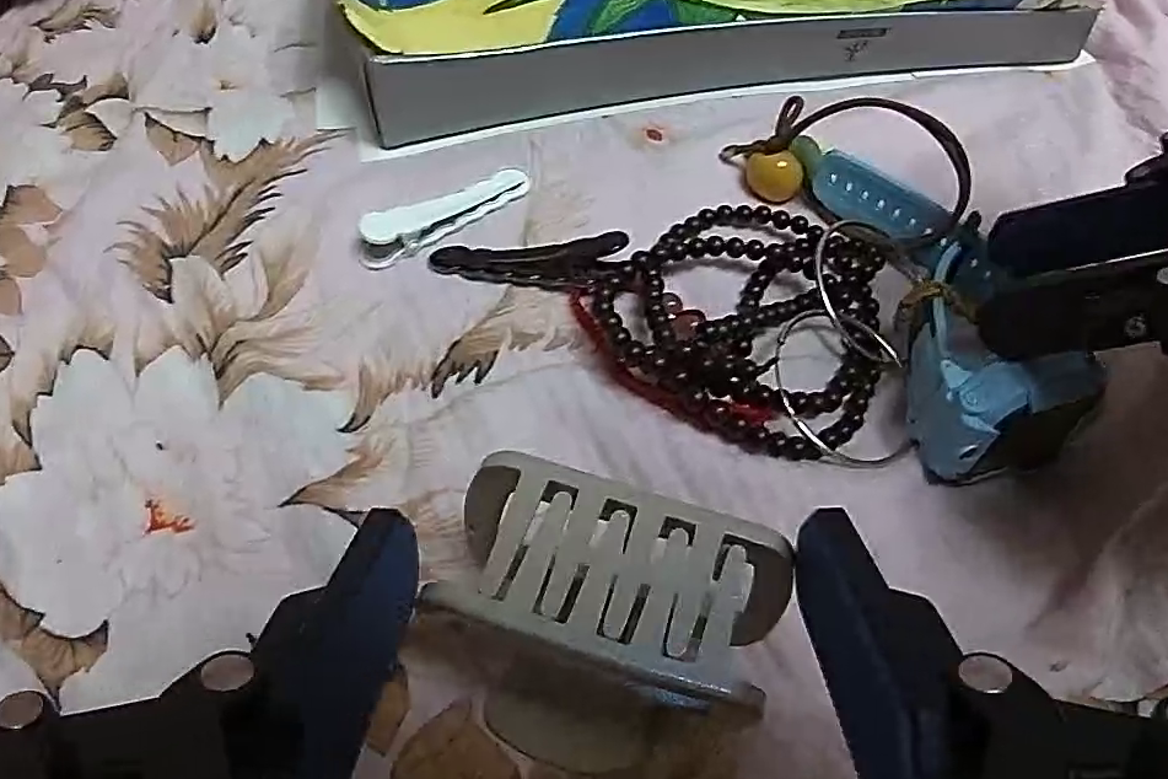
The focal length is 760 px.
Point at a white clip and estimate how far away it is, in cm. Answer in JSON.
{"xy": [448, 223], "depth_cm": 21.4}
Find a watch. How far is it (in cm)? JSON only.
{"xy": [989, 388], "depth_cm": 15.4}
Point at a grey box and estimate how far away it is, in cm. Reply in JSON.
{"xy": [719, 57], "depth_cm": 24.6}
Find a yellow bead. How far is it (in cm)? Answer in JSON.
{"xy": [774, 173], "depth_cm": 22.5}
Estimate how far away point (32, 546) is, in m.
0.140
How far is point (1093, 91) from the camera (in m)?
0.291
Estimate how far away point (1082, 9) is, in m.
0.276
